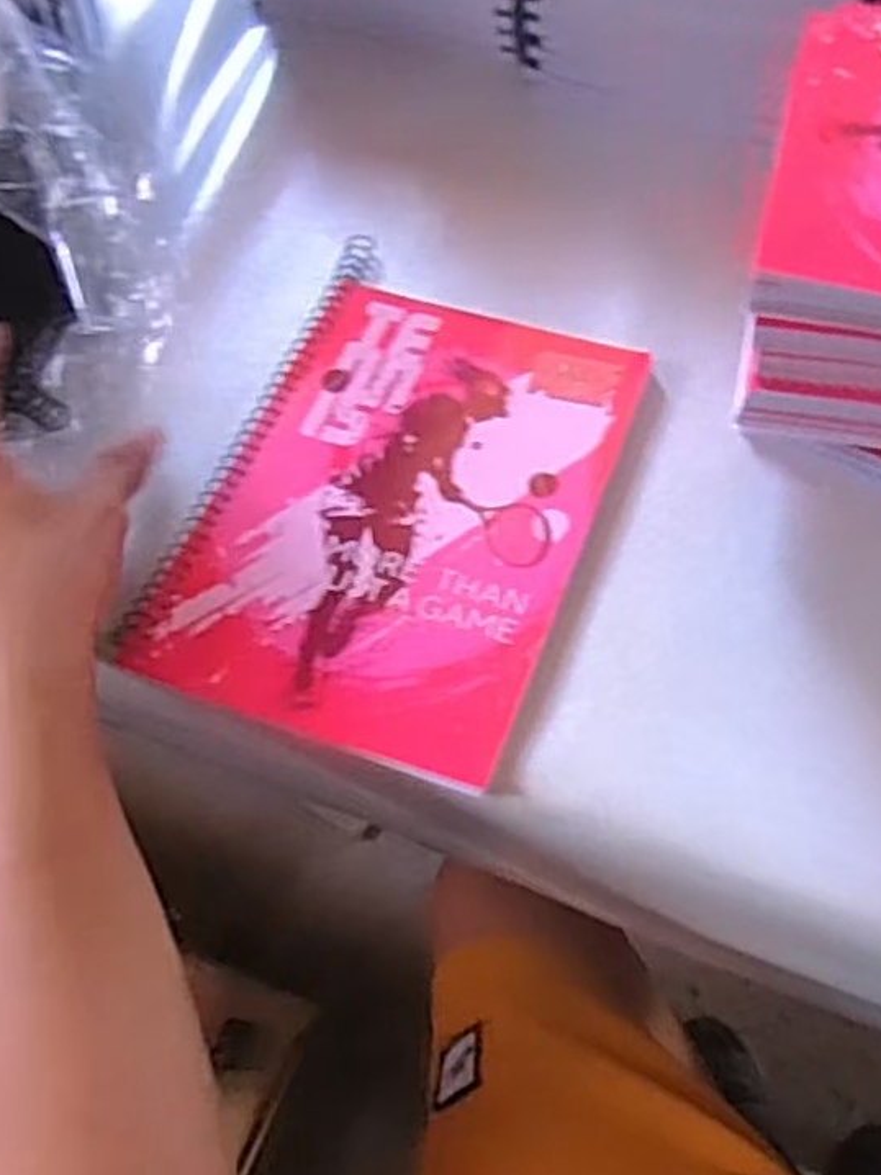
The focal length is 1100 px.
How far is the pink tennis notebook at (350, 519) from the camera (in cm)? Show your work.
Edges: (464, 311), (295, 739)
Actual size ≈ 18.6 cm
Size in pixels = √((464 − 295)² + (739 − 311)²) = 460 px
Distance = focal length × actual size / size in pixels = 1100 × 18.6 / 460 = 44.5 cm
